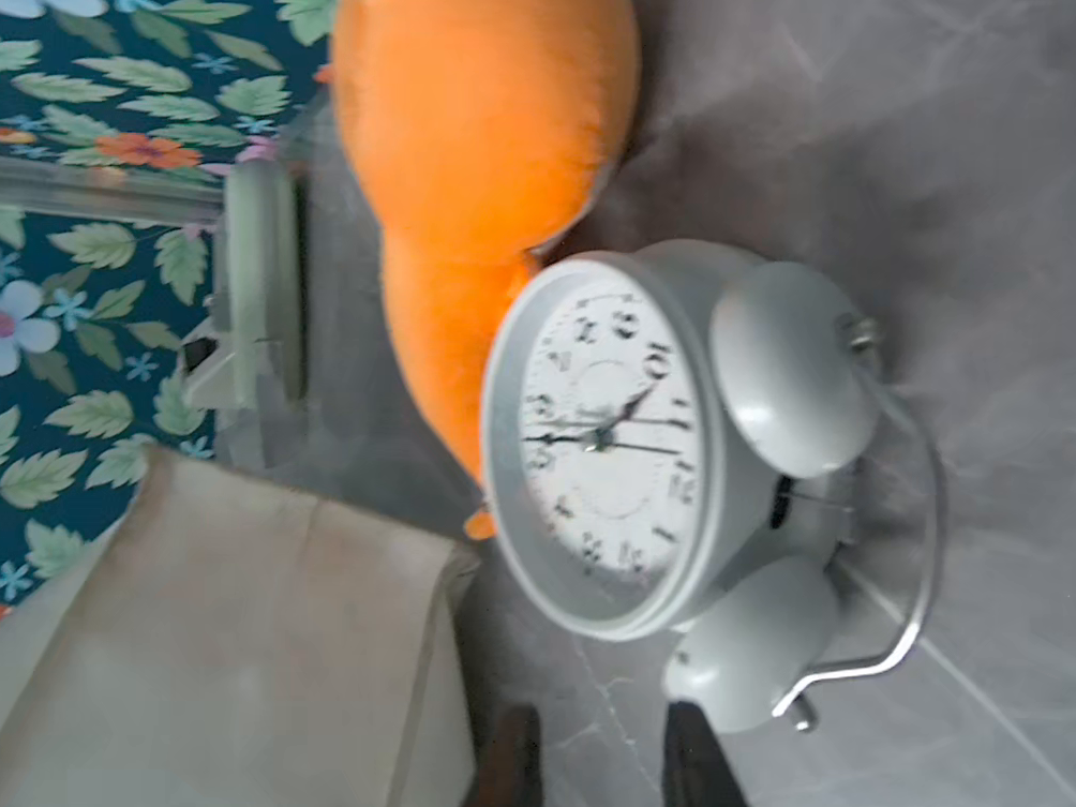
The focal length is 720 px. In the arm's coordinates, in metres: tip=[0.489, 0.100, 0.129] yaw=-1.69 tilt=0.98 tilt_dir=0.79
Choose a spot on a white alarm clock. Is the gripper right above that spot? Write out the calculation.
White alarm clock: at (687, 400)
Where the gripper would land: (957, 589)
Gap right in the image: about -0.039 m
Gap up in the image: about 0.041 m
Image right, in the arm's axes = (cos(yaw), sin(yaw)) = (cos(-1.69), sin(-1.69)) = (-0.119, -0.993)
Image up, in the arm's axes = (-sin(yaw), cos(yaw)) = (0.993, -0.119)
Move = gap right * image right + gap up * image up = -0.039 * (-0.119, -0.993) + 0.041 * (0.993, -0.119) = (0.045, 0.034) m
New position = tip + move = (0.489, 0.100) + (0.045, 0.034) = (0.534, 0.134) m
Length of the move = sqrt(0.045^2 + 0.034^2) = 0.056 m
Lined up (within 0.02 m)? 0.056 >= 0.02, so no
